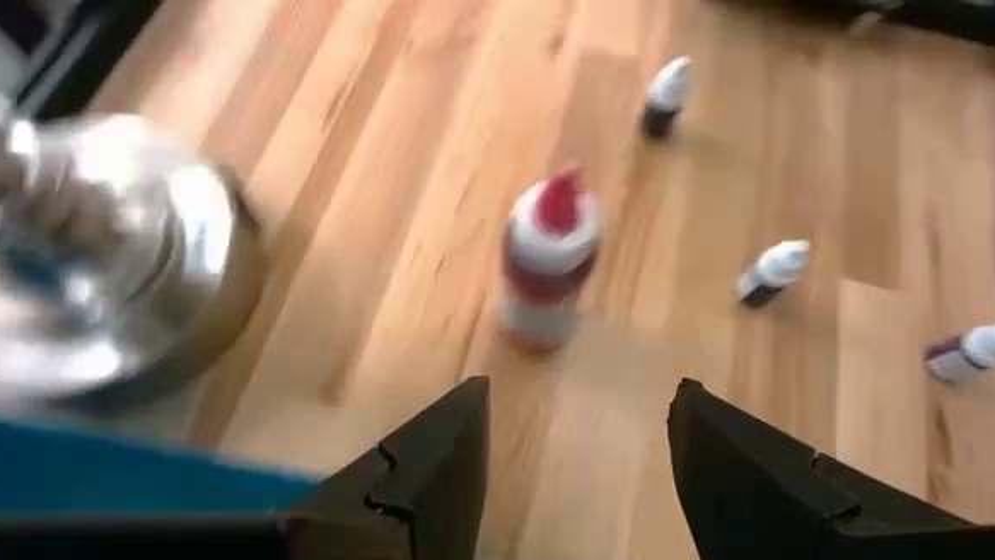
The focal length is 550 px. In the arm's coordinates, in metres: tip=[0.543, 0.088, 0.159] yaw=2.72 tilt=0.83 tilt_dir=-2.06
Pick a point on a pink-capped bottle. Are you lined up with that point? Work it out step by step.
Pink-capped bottle: at (548, 256)
Going straight down, the gripper lands at: (541, 510)
Offset right in the picture: about -0.004 m
Offset up in the picture: about 0.065 m
Picture right, in the arm's axes = (cos(yaw), sin(yaw)) = (cos(2.72), sin(2.72)) = (-0.912, 0.409)
Picture up, in the arm's axes = (-sin(yaw), cos(yaw)) = (-0.409, -0.912)
Move = offset right * picture right + offset up * picture up = -0.004 * (-0.912, 0.409) + 0.065 * (-0.409, -0.912) = (-0.023, -0.061) m
Target = tip + move = (0.543, 0.088) + (-0.023, -0.061) = (0.520, 0.027) m
Length of the move = sqrt((-0.023)^2 + (-0.061)^2) = 0.065 m
Lined up (within 0.02 m)? 0.065 >= 0.02, so no
